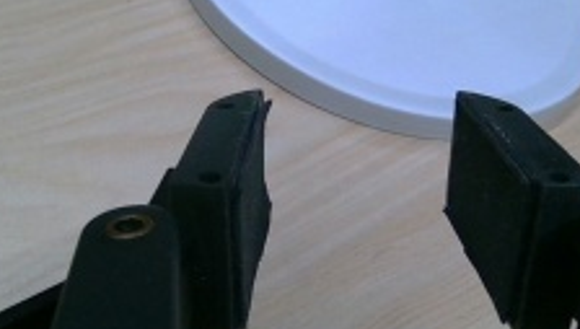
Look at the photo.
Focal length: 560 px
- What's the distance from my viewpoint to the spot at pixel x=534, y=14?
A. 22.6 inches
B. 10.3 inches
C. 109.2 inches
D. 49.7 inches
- B
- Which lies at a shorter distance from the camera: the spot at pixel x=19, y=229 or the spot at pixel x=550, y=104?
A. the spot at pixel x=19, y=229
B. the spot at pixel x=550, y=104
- A
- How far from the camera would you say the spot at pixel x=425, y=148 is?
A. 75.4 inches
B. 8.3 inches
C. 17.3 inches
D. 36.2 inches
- B
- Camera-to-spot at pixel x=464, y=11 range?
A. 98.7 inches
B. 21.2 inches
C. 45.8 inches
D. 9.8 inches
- D
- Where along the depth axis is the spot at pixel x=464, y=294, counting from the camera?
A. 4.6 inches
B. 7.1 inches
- B
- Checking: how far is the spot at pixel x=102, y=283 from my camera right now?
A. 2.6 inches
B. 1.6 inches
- A
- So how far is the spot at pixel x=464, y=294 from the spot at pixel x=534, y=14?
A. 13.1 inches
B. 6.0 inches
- B
